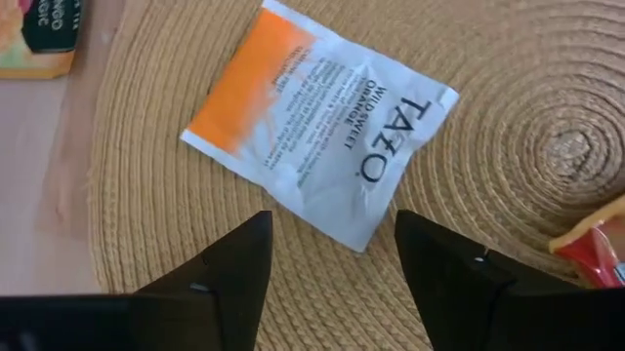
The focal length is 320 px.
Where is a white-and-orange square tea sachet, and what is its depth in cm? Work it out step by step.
Position in the image: (322, 123)
Edge pixels: (229, 62), (404, 170)
Apparent size = √((404 - 229)² + (170 - 62)²) = 206 px
Actual size ≈ 7.7 cm
Depth = focal length × actual size / apparent size = 320 × 7.7 / 206 = 12.0 cm
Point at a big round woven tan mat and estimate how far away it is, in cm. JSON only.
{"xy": [508, 127], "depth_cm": 10.9}
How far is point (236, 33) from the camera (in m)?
0.126
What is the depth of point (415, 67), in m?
0.115
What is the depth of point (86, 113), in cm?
13.3
